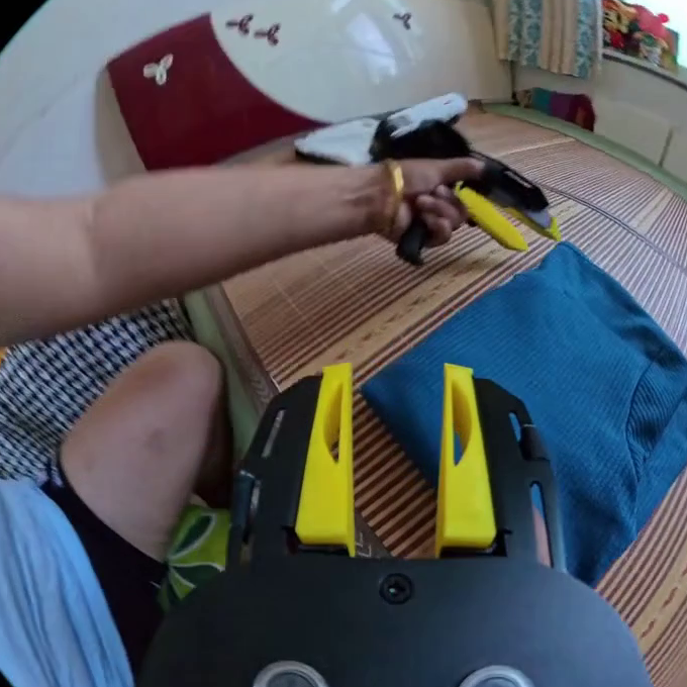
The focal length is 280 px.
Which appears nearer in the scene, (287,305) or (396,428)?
(396,428)

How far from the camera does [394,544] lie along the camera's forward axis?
0.678 ft

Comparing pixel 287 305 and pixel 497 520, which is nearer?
pixel 497 520

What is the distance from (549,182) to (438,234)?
0.57 meters

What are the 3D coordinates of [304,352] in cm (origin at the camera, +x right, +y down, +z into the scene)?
(-5.0, 1.0, 36.6)

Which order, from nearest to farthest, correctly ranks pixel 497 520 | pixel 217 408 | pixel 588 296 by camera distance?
pixel 497 520
pixel 588 296
pixel 217 408

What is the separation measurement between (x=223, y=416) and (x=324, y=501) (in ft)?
1.35

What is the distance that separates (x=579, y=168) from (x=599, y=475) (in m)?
0.94

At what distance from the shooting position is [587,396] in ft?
0.67

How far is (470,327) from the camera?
26.7cm

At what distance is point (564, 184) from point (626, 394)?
2.061ft

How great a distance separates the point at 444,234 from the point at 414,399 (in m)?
0.17

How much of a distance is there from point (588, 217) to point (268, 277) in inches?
25.56

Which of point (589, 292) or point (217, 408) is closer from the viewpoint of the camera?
point (589, 292)

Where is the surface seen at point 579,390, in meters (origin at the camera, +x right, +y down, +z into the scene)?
(0.230, 0.042, 0.211)

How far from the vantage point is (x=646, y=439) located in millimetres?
158

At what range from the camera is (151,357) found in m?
0.37

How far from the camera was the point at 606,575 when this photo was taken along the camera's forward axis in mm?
123

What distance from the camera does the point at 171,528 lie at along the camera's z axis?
351 mm

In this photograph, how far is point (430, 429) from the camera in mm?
215

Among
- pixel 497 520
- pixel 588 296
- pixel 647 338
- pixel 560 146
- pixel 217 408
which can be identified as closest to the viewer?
pixel 497 520

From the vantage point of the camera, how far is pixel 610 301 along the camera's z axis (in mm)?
259

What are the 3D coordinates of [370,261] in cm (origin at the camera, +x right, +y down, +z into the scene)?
(4.0, -13.0, 43.6)
